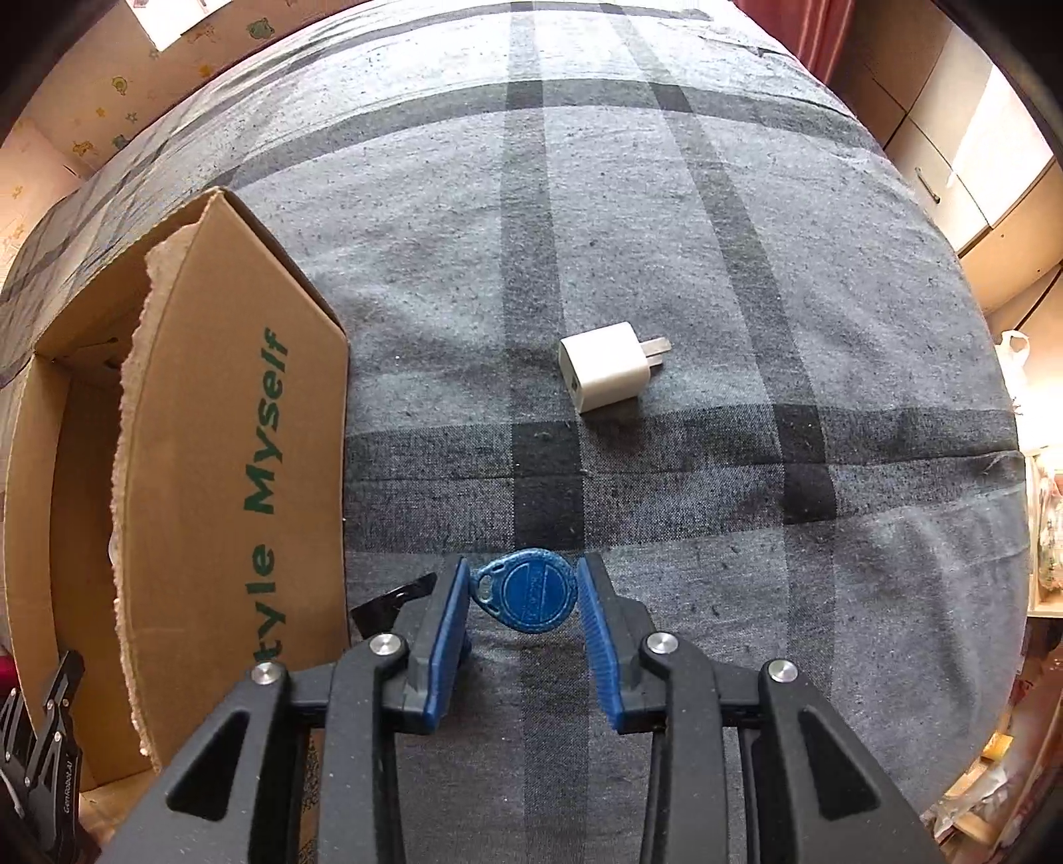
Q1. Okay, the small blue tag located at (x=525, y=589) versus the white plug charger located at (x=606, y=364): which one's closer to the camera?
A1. The small blue tag, by the look of it.

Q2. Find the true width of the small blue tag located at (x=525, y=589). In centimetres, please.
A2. Approximately 2.8 centimetres.

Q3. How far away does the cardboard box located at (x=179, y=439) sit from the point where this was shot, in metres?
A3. Roughly 0.079 metres.

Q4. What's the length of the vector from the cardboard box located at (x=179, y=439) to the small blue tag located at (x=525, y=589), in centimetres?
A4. Around 10.6 centimetres, point to point.

